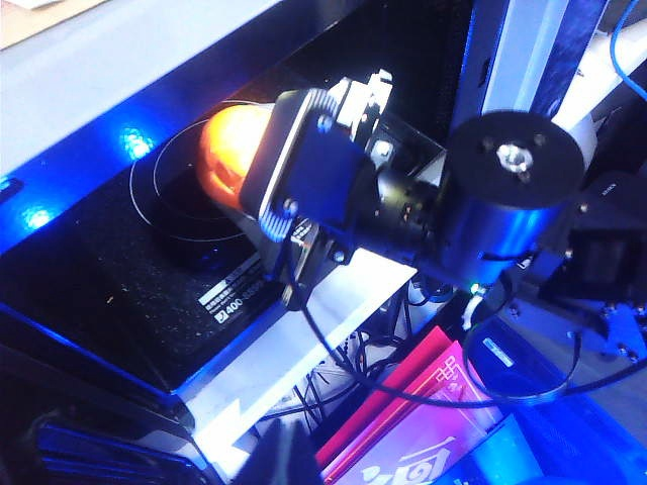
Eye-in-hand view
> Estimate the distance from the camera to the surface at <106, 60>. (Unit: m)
About 0.156 metres.
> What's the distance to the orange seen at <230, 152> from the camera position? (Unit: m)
About 0.308 metres.
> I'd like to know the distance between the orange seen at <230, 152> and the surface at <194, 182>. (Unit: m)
About 0.113 metres.
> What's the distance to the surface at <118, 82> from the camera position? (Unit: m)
About 0.151 metres.
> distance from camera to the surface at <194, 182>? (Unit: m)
About 0.407 metres.
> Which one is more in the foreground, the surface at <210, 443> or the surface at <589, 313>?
The surface at <589, 313>.
